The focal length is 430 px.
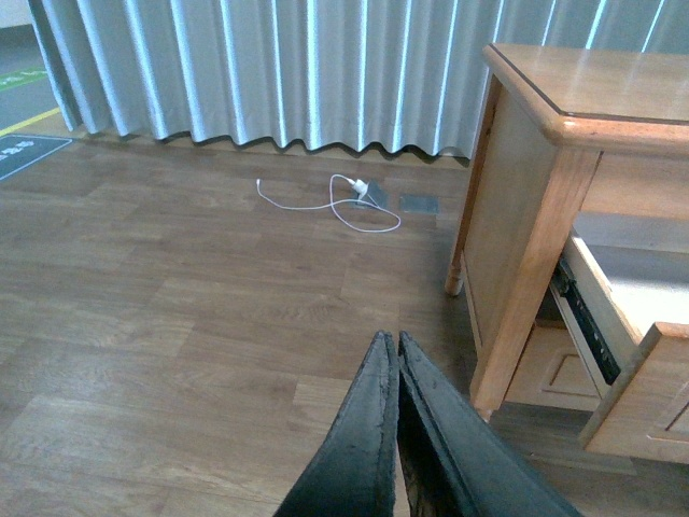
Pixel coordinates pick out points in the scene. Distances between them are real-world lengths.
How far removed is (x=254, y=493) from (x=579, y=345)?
18.53 inches

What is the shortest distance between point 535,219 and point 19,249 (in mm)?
1190

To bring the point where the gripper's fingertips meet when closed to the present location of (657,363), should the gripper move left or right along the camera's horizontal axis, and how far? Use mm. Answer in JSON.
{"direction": "right", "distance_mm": 208}

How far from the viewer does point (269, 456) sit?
64.9 cm

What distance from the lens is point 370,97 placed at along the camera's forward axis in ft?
4.902

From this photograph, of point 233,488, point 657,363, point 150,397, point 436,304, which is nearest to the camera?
point 657,363

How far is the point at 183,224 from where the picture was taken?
118.6cm

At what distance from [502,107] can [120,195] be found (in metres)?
1.149

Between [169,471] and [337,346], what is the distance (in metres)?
0.357

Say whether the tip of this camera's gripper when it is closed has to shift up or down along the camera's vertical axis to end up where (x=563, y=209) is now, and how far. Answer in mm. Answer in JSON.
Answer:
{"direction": "up", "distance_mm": 72}

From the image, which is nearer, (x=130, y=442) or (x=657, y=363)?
(x=657, y=363)

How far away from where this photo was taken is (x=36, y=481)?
0.604 m

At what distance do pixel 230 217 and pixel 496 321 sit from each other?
2.925 feet

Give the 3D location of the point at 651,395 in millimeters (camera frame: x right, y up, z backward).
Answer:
(228, -97, -315)

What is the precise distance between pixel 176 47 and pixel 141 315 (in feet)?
3.358

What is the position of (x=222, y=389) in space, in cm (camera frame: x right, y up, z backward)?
(-21.3, -21.7, -74.9)

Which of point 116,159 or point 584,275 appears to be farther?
point 116,159

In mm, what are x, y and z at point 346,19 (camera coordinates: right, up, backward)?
(7, 777, -1352)

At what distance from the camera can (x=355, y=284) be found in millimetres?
999

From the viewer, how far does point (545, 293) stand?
478 millimetres

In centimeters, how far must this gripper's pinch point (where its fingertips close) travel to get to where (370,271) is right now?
94.3

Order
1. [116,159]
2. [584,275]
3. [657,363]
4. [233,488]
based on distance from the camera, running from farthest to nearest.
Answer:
[116,159], [233,488], [584,275], [657,363]

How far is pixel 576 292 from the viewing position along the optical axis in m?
0.419

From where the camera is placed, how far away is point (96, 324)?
2.852ft

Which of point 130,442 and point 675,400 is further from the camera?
point 130,442

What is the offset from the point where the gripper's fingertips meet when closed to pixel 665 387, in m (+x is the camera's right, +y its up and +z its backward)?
(0.223, -0.070, -0.207)

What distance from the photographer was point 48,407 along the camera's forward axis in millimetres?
706
